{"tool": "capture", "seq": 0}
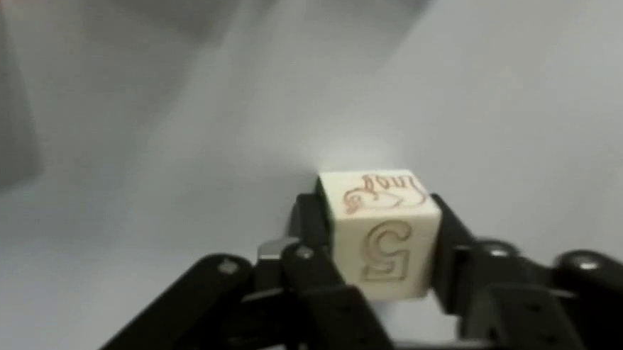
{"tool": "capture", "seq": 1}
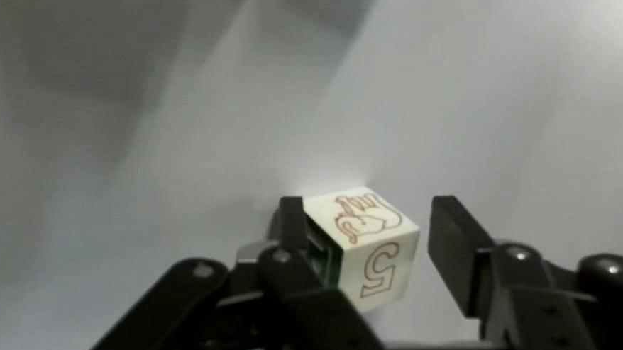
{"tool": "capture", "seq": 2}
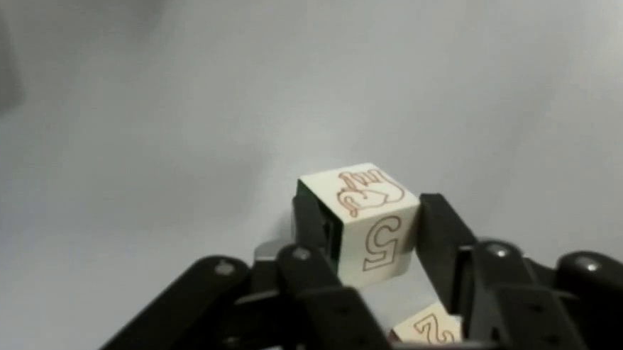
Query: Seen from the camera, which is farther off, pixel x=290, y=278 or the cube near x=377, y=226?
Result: cube near x=377, y=226
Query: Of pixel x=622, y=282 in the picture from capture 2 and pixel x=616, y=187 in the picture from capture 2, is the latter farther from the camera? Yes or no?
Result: yes
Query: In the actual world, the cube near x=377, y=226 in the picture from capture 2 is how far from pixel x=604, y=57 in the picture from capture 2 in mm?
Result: 146
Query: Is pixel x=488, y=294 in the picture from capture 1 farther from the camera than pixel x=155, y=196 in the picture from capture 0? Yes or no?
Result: no
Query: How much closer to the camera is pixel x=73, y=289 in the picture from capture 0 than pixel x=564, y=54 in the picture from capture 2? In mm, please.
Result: 63
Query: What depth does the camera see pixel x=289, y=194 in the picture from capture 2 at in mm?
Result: 200
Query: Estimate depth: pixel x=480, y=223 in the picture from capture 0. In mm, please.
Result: 203
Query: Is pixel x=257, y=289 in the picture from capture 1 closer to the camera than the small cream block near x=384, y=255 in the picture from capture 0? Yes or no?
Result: yes
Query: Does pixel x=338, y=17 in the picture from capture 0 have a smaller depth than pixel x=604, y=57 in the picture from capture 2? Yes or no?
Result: yes
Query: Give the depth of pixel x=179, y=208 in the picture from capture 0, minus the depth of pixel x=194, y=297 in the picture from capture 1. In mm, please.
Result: 52
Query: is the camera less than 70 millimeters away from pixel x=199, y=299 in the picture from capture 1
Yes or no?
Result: no
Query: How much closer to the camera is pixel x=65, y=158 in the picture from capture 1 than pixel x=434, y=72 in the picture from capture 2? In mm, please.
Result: 69
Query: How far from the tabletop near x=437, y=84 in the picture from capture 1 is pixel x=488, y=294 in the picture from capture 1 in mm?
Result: 82
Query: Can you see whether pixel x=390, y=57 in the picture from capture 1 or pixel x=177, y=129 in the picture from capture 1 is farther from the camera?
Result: pixel x=390, y=57 in the picture from capture 1
